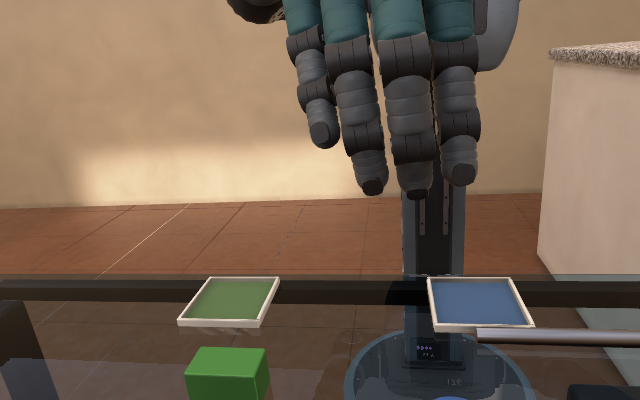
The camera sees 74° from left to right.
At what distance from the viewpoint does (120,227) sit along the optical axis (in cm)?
284.8

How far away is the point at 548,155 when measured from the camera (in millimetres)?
1825

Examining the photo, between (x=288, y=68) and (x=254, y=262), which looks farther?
(x=288, y=68)

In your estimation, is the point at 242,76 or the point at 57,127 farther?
the point at 57,127

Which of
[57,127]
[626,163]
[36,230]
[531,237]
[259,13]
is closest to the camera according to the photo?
[259,13]

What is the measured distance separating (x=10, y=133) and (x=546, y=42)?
3771 mm

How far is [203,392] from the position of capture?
1.172 feet

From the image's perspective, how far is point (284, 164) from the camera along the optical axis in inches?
117.66

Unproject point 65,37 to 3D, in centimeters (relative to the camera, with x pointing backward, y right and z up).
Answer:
(-291.8, -174.1, 111.2)

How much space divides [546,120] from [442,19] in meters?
2.852

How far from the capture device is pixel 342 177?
9.698 feet

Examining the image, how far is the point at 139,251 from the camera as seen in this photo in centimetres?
245.1

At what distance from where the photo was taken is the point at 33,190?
3.385 m

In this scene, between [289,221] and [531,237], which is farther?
[289,221]

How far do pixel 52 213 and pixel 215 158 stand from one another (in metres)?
1.375

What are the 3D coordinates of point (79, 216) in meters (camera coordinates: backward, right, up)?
(-3.139, -1.770, -0.121)

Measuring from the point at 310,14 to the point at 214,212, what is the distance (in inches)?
114.13

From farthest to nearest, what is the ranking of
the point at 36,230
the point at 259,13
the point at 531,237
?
the point at 36,230 > the point at 531,237 > the point at 259,13

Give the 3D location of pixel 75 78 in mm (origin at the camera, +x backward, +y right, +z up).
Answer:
(-3008, -1725, 857)

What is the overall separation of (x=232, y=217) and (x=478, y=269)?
1600 millimetres

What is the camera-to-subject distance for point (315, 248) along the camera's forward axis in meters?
2.289

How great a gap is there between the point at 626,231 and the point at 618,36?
5.798 feet

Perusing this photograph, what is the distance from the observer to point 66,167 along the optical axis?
10.718 feet
